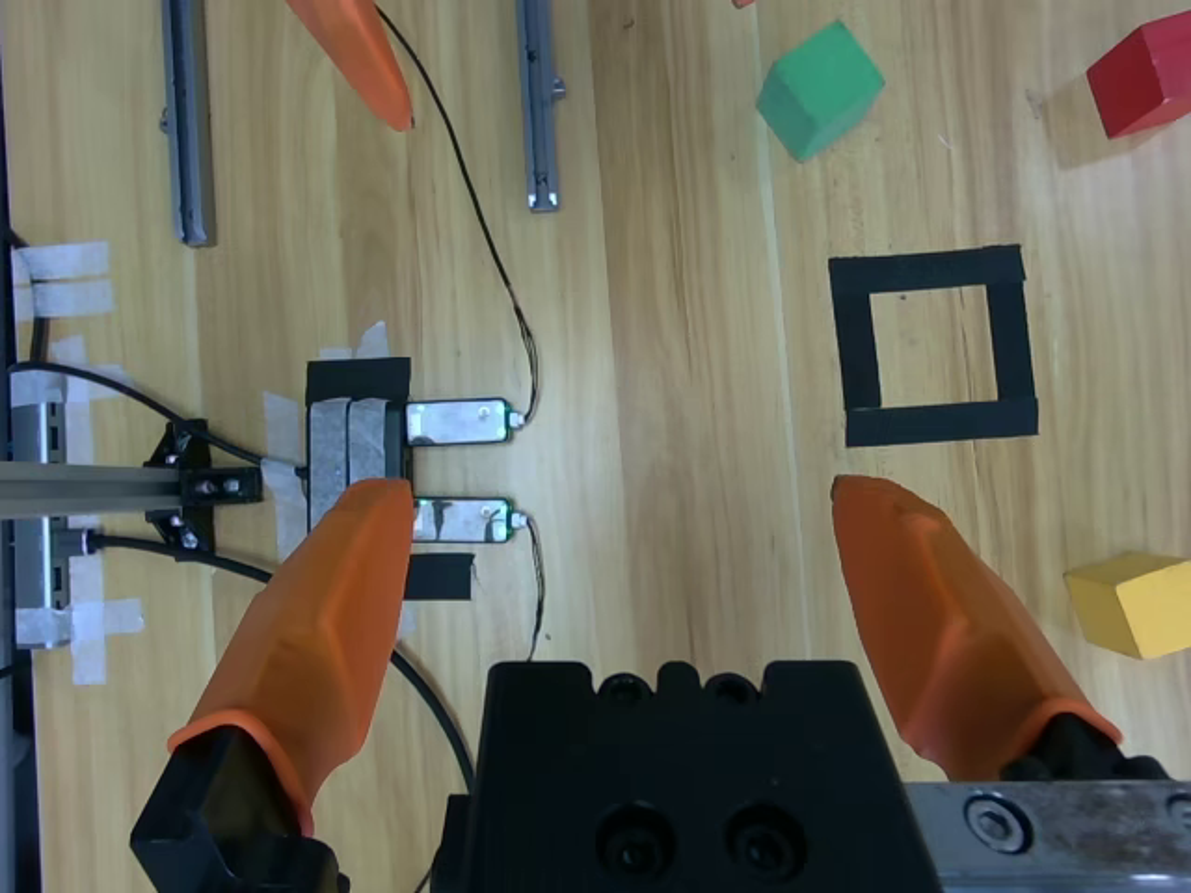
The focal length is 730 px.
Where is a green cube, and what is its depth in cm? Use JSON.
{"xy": [825, 84], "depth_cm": 35.1}
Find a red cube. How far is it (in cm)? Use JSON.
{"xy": [1139, 82], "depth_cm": 36.1}
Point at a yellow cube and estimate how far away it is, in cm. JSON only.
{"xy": [1130, 599], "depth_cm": 34.1}
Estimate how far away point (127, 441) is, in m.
0.395
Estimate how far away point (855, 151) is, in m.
0.391
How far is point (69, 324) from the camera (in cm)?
39.8
